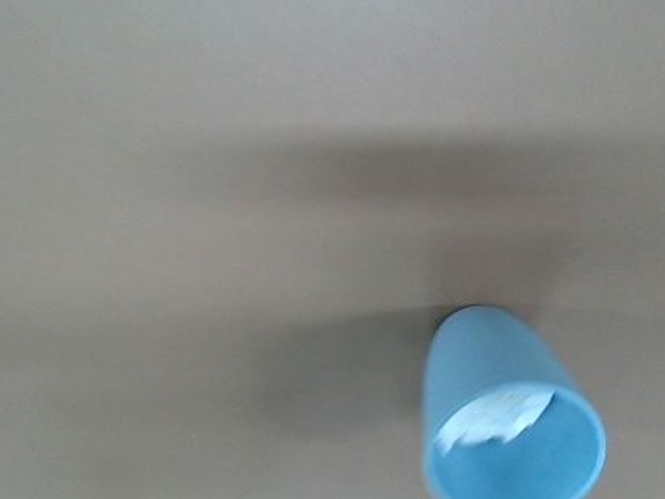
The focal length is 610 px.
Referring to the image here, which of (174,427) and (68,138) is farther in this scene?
(174,427)

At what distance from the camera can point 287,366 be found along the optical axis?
35.7 centimetres

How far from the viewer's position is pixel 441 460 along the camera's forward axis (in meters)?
0.28

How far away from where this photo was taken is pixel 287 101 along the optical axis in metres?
0.31

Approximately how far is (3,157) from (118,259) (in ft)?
0.25

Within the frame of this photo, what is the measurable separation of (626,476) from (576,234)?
173mm

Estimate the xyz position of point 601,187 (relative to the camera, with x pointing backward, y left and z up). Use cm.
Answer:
(-31.1, -13.9, 3.2)

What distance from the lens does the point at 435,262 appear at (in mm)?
331

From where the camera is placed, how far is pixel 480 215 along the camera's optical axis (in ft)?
1.05

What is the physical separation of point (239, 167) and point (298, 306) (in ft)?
0.27

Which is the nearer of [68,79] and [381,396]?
[68,79]

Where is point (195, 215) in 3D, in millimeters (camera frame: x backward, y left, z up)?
(-329, 72, 17)

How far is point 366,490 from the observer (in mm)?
386

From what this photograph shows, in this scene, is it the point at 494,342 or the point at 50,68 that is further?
the point at 50,68

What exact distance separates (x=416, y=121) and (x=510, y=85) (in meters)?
0.05

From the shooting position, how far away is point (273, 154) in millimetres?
316

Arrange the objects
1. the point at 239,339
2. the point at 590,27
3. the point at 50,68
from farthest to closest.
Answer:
1. the point at 239,339
2. the point at 50,68
3. the point at 590,27

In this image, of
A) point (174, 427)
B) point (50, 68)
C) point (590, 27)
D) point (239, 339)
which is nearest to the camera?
point (590, 27)

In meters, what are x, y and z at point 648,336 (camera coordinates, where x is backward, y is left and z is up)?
(-0.337, -0.182, -0.050)

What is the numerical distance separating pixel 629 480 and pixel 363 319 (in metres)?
0.21

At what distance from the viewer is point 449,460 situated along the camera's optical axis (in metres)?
0.29

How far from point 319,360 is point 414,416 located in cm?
7.0

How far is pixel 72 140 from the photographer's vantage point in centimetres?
32.0
